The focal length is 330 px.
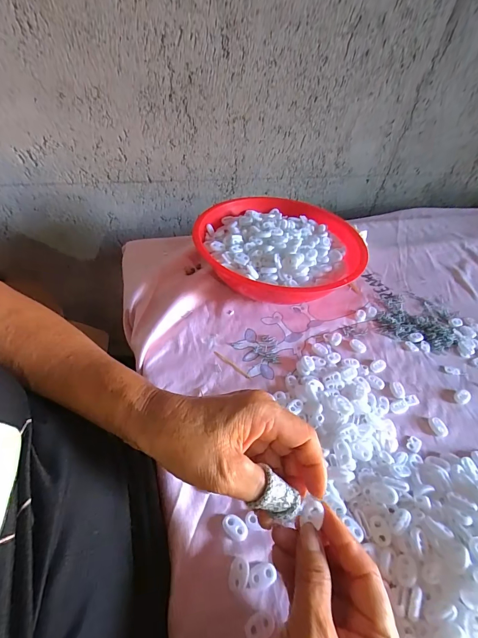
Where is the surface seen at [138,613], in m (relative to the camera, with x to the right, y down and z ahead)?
(-0.074, 0.216, 0.242)

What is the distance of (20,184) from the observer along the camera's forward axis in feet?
2.037

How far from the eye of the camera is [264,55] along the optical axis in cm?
60.3

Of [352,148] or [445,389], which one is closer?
[445,389]

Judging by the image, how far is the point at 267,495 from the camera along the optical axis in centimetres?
21.6

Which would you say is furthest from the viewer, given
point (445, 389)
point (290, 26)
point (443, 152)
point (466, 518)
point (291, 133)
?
point (443, 152)

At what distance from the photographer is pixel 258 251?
1.515ft

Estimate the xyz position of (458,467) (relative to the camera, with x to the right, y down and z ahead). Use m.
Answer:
(0.217, 0.146, 0.325)

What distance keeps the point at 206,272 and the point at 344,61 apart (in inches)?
20.71

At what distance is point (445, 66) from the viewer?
2.374ft

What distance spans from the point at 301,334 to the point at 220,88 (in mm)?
492

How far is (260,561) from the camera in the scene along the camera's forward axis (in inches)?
10.56

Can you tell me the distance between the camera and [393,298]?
526 mm

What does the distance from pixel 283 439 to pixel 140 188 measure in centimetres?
63.8

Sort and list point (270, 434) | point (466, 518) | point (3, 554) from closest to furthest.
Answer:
point (3, 554)
point (270, 434)
point (466, 518)

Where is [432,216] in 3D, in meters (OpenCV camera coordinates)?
(0.444, -0.236, 0.757)

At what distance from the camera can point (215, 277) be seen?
0.508 metres

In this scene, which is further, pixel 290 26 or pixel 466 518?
pixel 290 26

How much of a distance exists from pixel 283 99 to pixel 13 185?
55.2 centimetres

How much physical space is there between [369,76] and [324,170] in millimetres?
197

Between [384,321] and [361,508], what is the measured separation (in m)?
0.270

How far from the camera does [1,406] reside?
0.210m

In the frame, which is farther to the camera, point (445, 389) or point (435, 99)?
point (435, 99)
